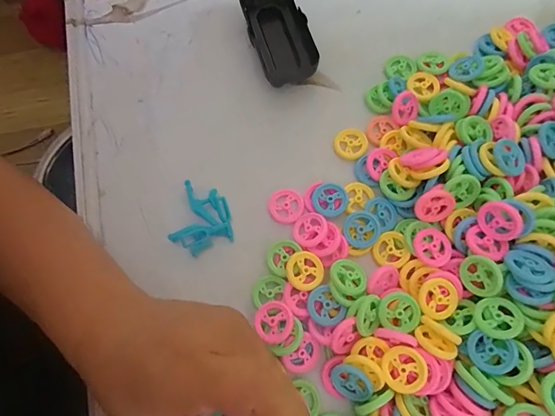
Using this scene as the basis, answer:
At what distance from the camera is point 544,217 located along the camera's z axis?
257mm

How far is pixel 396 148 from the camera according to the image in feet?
1.063

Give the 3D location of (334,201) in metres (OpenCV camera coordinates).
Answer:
(0.047, -0.006, 0.308)

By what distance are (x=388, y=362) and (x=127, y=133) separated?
0.292 m

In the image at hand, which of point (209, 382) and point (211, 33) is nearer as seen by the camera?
point (209, 382)

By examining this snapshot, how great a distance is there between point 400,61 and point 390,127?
0.234ft

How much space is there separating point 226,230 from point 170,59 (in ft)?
0.608

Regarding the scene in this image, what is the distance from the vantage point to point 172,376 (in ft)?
0.576

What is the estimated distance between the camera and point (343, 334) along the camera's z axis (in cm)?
26.3

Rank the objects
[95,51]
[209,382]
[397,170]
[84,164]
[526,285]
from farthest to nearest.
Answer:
1. [95,51]
2. [84,164]
3. [397,170]
4. [526,285]
5. [209,382]

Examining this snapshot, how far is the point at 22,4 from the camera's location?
1080mm

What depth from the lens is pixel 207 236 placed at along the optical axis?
302 mm

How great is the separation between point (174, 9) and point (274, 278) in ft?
0.971

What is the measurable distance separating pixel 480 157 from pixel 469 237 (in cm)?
6.5

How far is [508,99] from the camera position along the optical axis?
312 mm

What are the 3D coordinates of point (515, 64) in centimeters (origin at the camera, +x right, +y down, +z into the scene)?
(22.3, -13.5, 34.3)

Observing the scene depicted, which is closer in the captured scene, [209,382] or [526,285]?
[209,382]

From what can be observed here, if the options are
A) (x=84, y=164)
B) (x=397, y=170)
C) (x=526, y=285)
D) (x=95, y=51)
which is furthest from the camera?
(x=95, y=51)

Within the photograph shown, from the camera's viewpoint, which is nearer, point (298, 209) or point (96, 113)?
point (298, 209)

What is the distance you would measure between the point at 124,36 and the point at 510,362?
1.414ft

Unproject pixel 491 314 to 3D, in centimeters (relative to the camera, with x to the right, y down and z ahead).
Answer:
(14.7, 7.3, 25.2)

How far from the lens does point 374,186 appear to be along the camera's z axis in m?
0.316

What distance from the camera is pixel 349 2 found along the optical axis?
377 mm
